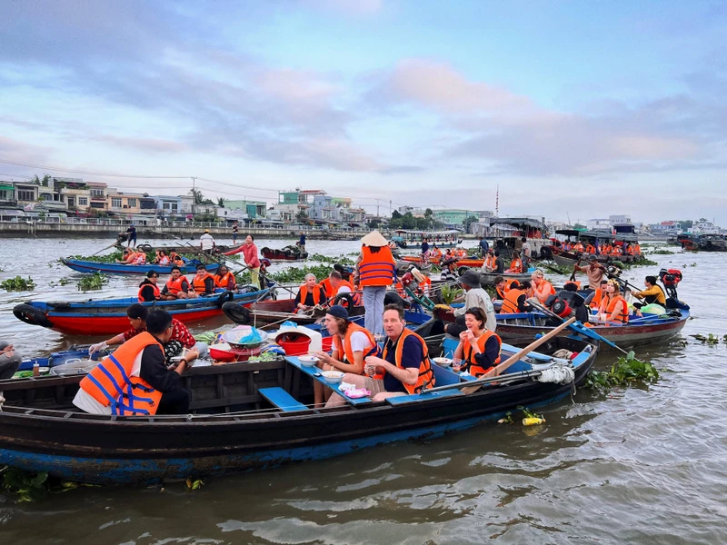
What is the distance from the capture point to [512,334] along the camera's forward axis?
34.9 ft

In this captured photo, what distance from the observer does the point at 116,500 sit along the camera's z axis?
16.3 ft

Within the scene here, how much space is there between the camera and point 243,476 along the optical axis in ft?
18.0

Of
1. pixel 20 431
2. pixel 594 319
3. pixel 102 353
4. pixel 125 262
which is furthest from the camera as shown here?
pixel 125 262

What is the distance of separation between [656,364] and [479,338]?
6288mm

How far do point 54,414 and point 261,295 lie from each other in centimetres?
991

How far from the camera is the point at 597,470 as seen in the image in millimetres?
6098

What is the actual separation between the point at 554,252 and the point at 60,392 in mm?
35864

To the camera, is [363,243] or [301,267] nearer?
[363,243]

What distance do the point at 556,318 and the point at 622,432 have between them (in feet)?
11.8

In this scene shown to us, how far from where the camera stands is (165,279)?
79.0 feet

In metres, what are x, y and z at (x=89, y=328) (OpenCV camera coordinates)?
(-6.47, 1.32, 11.91)

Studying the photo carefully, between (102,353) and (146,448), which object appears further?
(102,353)

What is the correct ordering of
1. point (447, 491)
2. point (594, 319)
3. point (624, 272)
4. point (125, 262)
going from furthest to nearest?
point (624, 272) → point (125, 262) → point (594, 319) → point (447, 491)

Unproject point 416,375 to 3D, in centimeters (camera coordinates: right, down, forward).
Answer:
(61, 119, 582)

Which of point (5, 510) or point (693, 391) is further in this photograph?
point (693, 391)

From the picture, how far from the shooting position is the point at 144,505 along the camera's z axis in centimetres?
493

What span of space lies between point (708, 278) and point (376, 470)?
30.9 m

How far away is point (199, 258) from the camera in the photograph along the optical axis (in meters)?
30.2

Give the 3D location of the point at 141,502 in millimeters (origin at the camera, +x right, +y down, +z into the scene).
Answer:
(-2186, 2266, 4965)

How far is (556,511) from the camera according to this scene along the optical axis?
17.1 ft

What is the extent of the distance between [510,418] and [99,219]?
64204 millimetres

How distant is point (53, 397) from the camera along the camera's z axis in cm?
571
